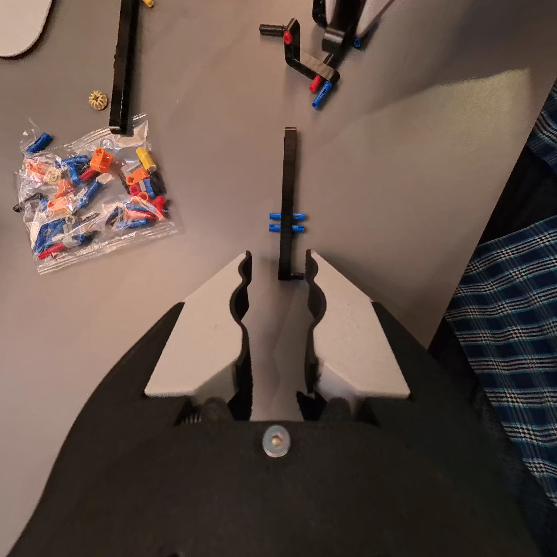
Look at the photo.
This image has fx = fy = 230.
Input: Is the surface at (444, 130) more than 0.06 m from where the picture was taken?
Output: yes
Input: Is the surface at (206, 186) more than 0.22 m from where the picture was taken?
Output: no
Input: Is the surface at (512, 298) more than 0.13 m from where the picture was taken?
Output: yes
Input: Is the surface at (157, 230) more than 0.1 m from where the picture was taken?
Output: yes
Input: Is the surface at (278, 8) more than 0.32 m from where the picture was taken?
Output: no
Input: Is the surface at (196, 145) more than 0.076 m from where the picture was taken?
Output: yes
